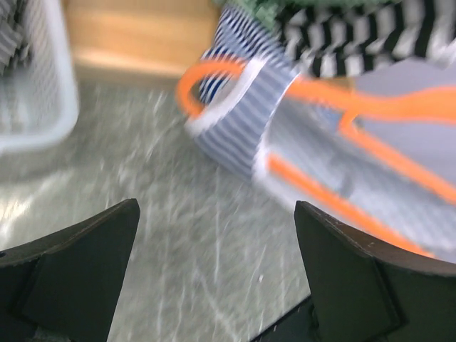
what's the forward distance to the white basket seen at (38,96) from the fingertips along the tool axis
Use centimeters. Answer: ~16.8 cm.
For alignment with the white basket, is a left correction of the hand required? Answer: Yep.
